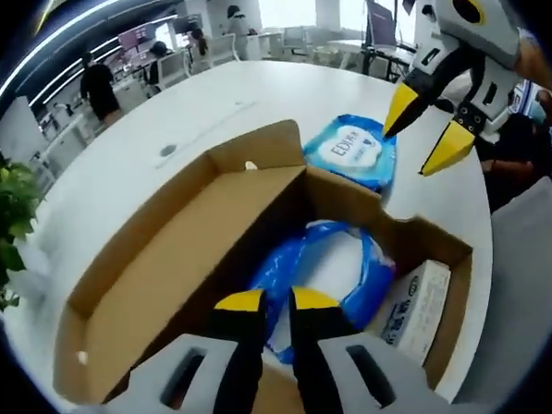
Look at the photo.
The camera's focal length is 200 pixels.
What's the z-distance of the surface at (247,128) from the camera? Use a full sentence. Answer: The distance from the camera to the surface at (247,128) is 13.8 inches.
what is distance between the surface at (350,220) and the surface at (247,128)
Use a full sentence. Answer: As the crow flies, the surface at (350,220) to the surface at (247,128) is 11.2 inches.
How far does the surface at (334,235) lie from the point of view of this shot? Use a full sentence. Answer: From the viewpoint of this photo, the surface at (334,235) is 5.9 inches away.
How far is the surface at (266,210) from the surface at (334,235)? Use a full sentence. Answer: A straight line from the surface at (266,210) to the surface at (334,235) would be 2.4 inches long.
What's the camera depth reading for the surface at (350,220)? Use a full sentence. Answer: Along the camera's viewing axis, the surface at (350,220) is 5.9 inches out.
What's the distance to the surface at (352,211) from the camera position? Use a full sentence. Answer: The estimated depth of the surface at (352,211) from the camera is 5.6 inches.
From where this photo was taken, how far away is the surface at (298,317)? Use a full sentence. Answer: Measured from the camera, the surface at (298,317) is 2.9 inches away.
